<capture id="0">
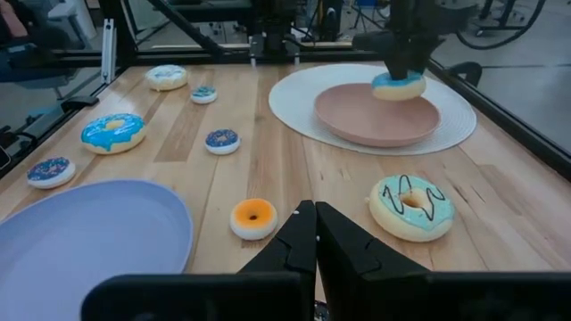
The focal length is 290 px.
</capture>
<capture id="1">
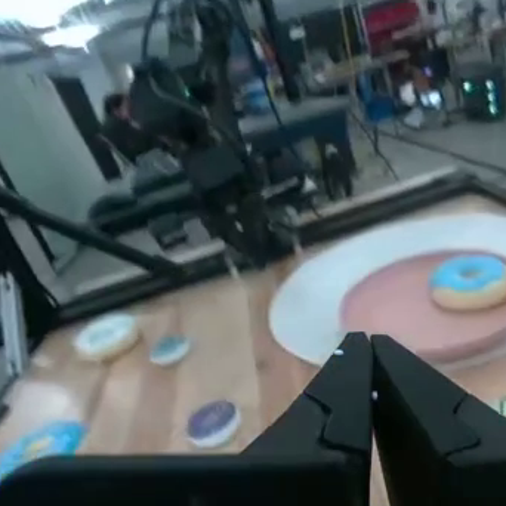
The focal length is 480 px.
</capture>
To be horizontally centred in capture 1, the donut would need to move left.
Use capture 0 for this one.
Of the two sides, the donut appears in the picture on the right.
